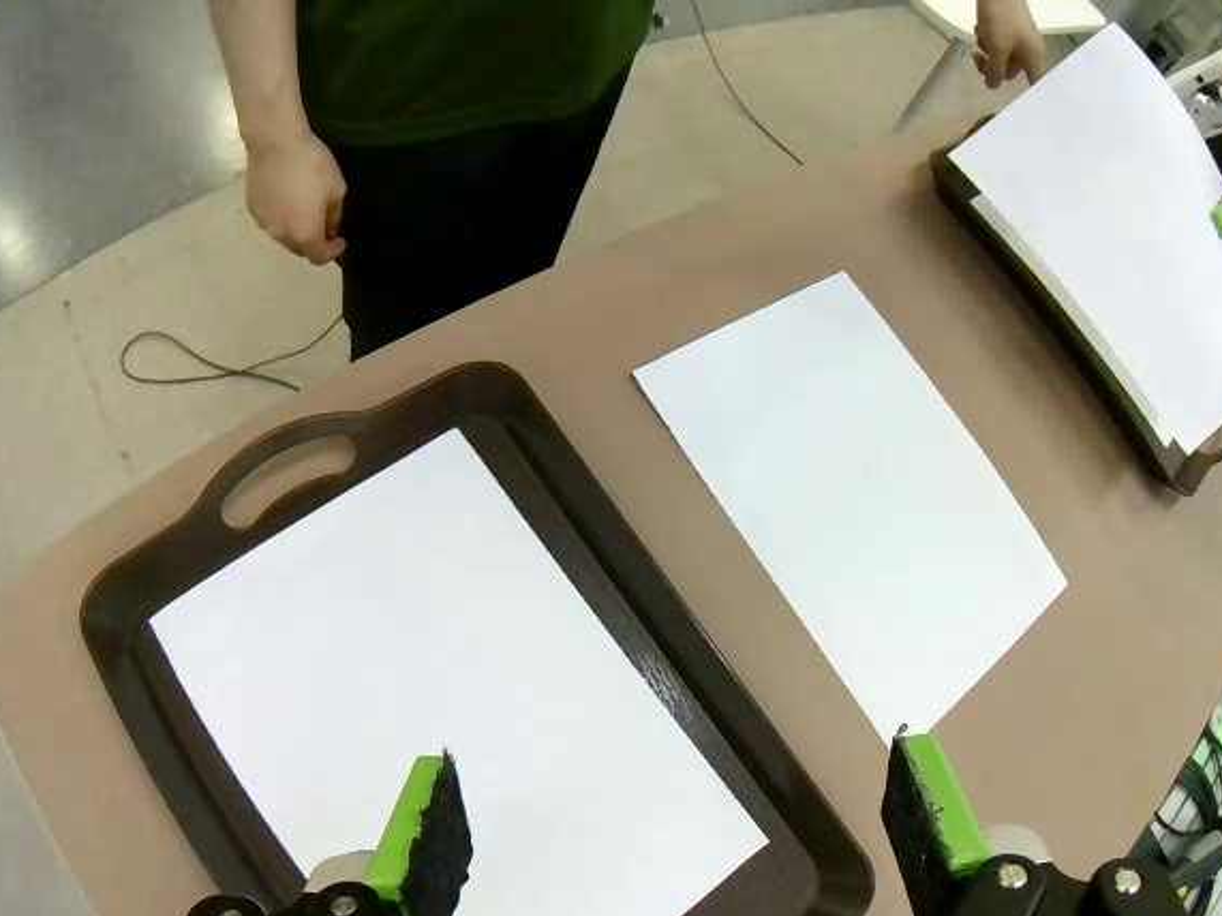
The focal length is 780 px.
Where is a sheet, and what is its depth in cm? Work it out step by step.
Position in the image: (904, 555)
Edges: (742, 319), (984, 670)
Size in the image = sqrt((984 - 742)^2 + (670 - 319)^2) = 426 px
Physical size ≈ 29.4 cm
Distance = focal length * physical size / size in the image = 780 * 29.4 / 426 = 53.8 cm
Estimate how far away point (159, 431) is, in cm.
123.7
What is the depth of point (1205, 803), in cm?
67.0
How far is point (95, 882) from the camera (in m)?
0.315
